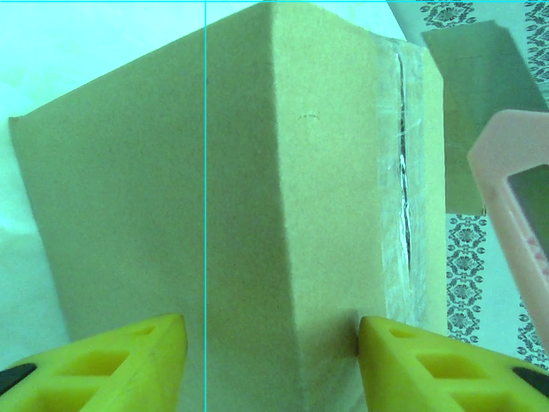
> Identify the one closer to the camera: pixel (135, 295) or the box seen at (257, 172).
the box seen at (257, 172)
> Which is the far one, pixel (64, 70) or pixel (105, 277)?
pixel (64, 70)
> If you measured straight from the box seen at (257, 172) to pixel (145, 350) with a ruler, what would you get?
approx. 44 millimetres
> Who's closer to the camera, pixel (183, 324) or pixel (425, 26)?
pixel (183, 324)
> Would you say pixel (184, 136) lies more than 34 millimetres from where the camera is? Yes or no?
yes
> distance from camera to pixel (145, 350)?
approx. 69 millimetres
